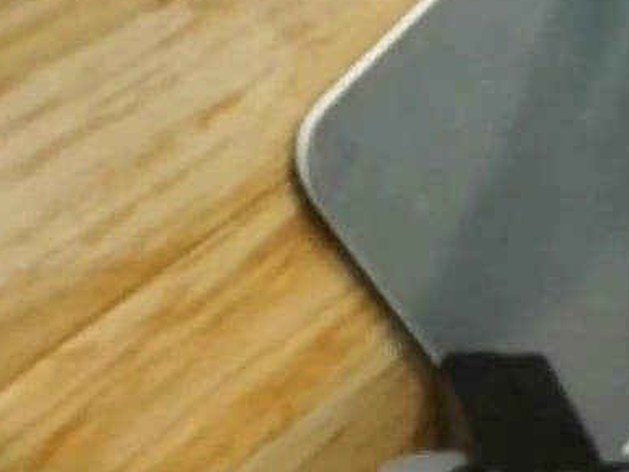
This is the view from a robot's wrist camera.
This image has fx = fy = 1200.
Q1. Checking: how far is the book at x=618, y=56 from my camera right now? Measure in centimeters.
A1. 19.6 cm.

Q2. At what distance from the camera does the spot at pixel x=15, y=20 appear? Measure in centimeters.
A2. 14.5 cm.

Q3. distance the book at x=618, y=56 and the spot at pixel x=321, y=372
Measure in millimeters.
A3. 75 mm.

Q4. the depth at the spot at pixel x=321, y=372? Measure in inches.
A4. 6.4 in.

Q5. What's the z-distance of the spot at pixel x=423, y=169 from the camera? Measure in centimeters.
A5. 17.3 cm.

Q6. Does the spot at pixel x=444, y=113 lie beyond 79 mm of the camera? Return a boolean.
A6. True

